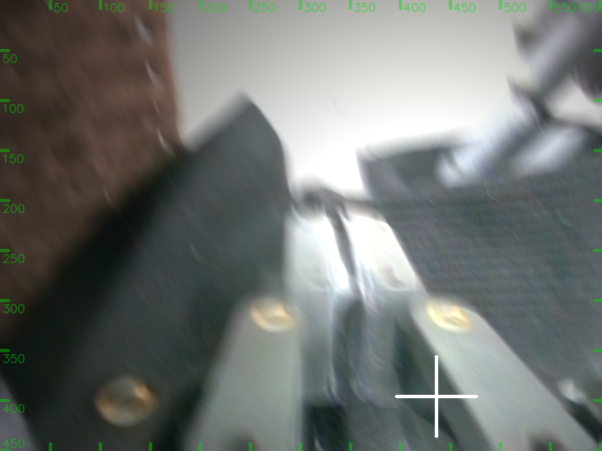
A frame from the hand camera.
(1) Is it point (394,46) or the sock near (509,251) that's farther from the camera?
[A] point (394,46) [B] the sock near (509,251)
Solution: [A]
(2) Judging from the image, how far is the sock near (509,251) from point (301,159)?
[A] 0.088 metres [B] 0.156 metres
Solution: [A]
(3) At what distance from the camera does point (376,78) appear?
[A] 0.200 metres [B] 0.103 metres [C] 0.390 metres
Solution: [A]
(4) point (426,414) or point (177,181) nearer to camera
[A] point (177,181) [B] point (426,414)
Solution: [B]
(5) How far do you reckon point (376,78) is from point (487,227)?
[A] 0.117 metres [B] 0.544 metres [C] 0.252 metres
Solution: [A]
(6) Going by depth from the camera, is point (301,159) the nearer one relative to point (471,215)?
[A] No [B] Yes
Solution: [A]
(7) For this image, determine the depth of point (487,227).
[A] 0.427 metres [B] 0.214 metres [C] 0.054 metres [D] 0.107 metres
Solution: [D]
